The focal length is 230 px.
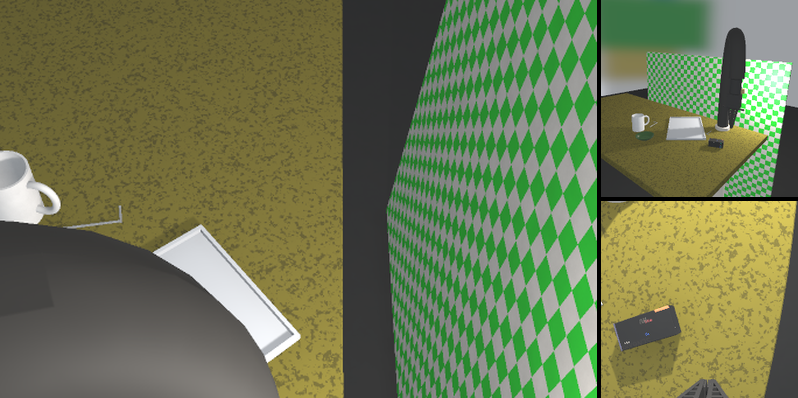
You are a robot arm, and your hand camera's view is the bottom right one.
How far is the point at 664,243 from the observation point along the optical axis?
28.9 centimetres

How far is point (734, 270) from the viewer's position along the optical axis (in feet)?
0.914

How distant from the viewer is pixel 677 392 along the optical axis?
0.919ft

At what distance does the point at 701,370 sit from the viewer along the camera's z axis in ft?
0.912

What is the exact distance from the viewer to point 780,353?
3.856ft

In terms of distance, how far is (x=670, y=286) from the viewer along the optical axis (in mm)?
286
